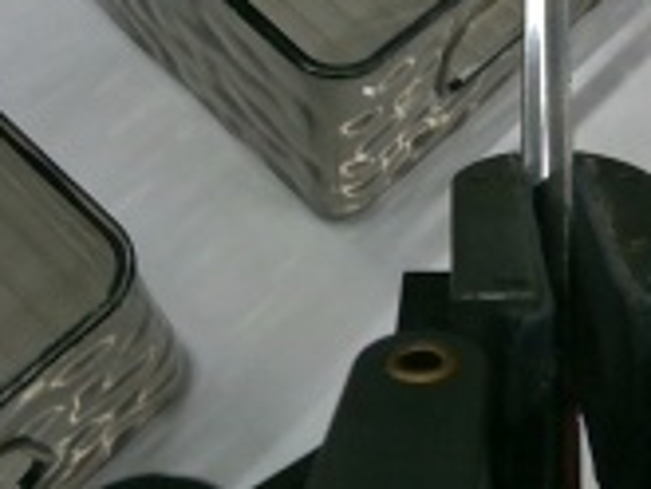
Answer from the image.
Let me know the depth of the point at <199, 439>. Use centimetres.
Maybe 21.7 centimetres.
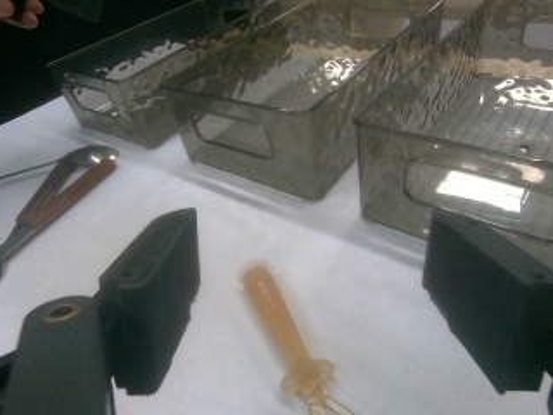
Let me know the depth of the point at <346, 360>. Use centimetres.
Maybe 19.4 centimetres.
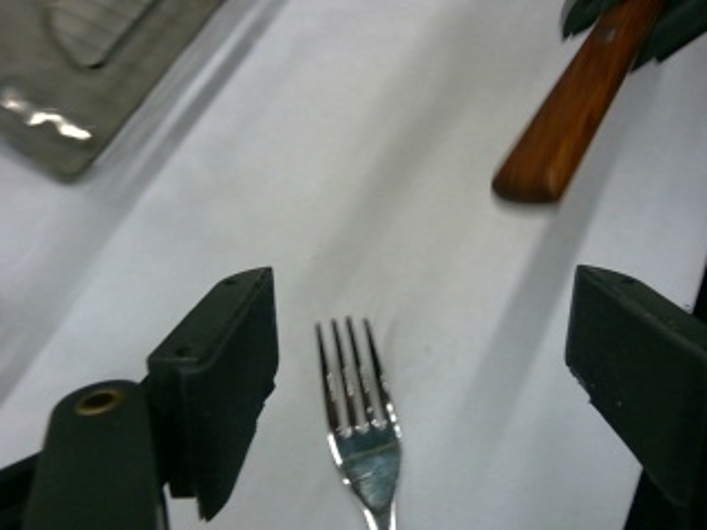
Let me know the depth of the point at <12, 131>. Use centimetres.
Maybe 16.8 centimetres.
